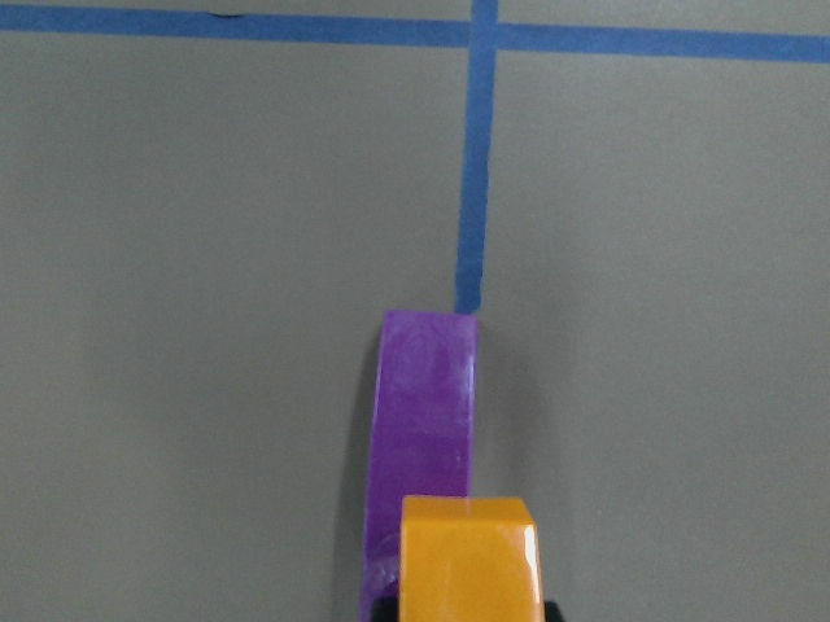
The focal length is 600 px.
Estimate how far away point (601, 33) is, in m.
0.222
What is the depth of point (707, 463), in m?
0.215
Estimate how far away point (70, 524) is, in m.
0.222
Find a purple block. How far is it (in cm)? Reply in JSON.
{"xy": [424, 389], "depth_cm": 18.7}
